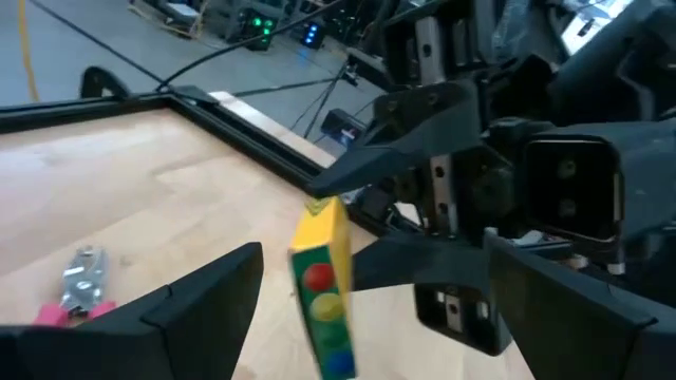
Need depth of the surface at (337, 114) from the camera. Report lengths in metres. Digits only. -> 3.206
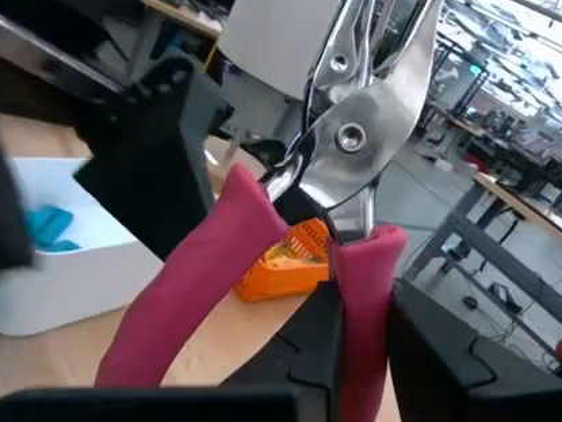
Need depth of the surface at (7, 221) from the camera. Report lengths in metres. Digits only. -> 0.074
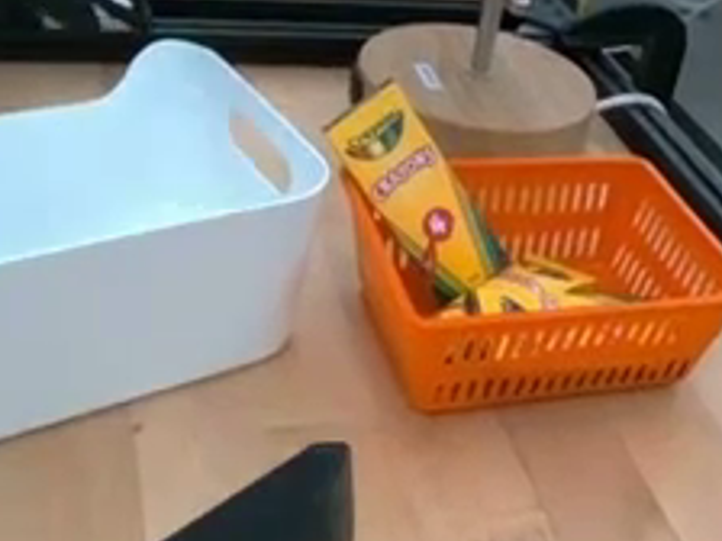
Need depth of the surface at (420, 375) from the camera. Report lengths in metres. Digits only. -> 0.400
